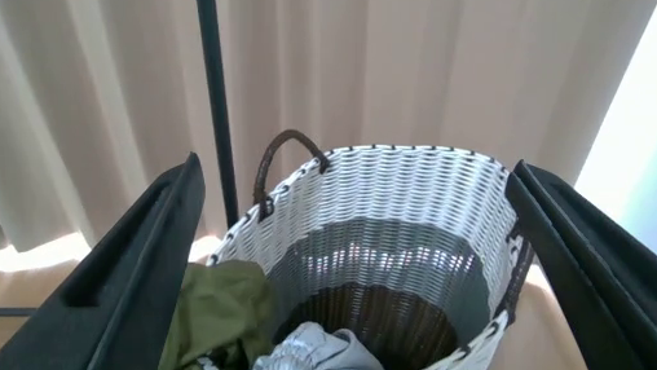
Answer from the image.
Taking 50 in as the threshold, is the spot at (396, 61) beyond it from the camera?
no
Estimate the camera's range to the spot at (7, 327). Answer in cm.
83.6 cm
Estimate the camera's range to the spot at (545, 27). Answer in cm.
83.4 cm
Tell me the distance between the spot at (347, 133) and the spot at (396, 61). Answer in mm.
181 mm
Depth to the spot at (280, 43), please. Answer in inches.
31.1 in
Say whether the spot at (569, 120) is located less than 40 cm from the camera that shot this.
no
